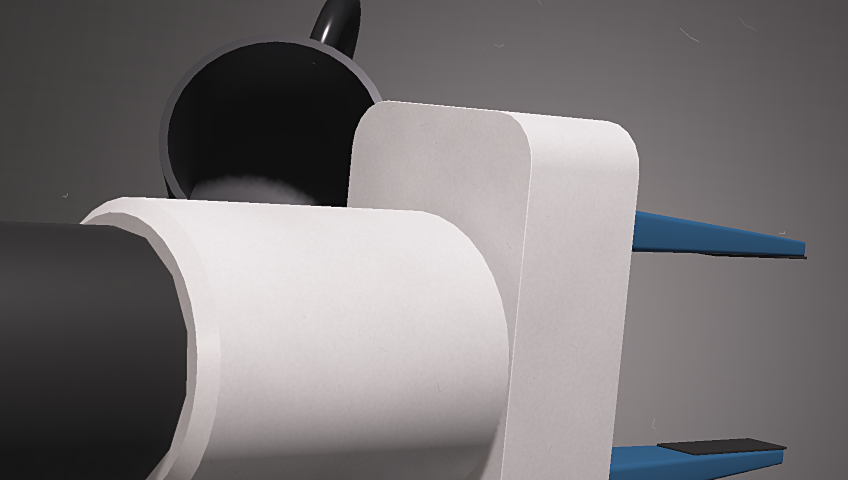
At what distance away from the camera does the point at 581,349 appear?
436 mm

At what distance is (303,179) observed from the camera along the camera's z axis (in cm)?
77.3

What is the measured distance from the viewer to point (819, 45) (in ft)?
2.635

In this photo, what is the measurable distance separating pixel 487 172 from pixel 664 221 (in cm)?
6.4

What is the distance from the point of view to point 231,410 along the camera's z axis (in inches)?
14.71

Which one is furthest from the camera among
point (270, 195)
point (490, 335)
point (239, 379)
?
point (270, 195)

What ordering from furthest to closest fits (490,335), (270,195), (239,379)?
(270,195) > (490,335) > (239,379)

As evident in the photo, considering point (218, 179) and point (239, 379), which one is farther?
point (218, 179)

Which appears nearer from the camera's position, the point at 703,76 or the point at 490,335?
the point at 490,335

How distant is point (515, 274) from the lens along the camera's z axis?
0.423 meters

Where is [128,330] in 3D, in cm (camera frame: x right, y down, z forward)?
(-5.2, 1.6, 36.5)

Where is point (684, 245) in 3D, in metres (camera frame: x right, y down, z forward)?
(0.061, 0.001, 0.483)

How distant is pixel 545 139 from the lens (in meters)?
0.424

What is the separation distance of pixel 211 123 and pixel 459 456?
346mm

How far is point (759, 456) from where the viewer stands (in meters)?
0.515

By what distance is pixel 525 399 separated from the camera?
1.398 ft

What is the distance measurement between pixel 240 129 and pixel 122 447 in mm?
405

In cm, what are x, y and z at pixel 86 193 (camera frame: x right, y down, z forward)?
(-12.7, -1.7, 77.2)

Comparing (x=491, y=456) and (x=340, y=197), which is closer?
(x=491, y=456)

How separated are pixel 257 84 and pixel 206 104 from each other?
21 mm

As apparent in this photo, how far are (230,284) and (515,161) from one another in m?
0.076

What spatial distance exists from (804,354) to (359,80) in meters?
0.197

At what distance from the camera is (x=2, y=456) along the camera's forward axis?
1.159ft
